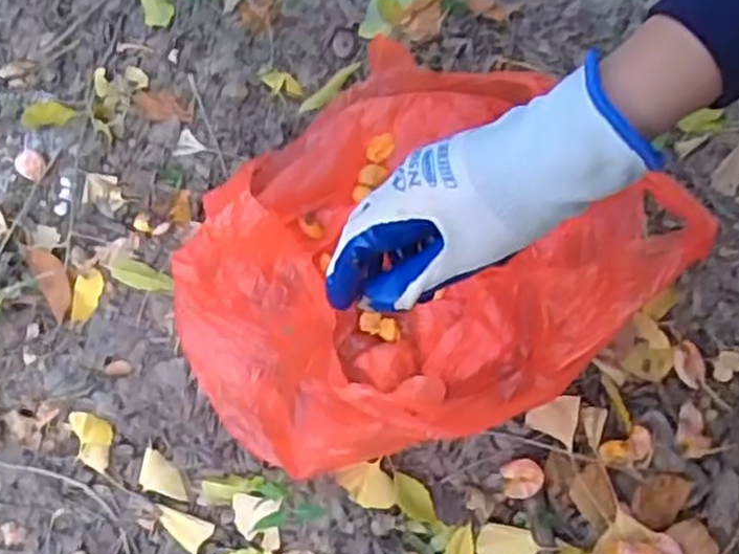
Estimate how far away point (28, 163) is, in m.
0.567
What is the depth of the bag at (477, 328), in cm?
51.1
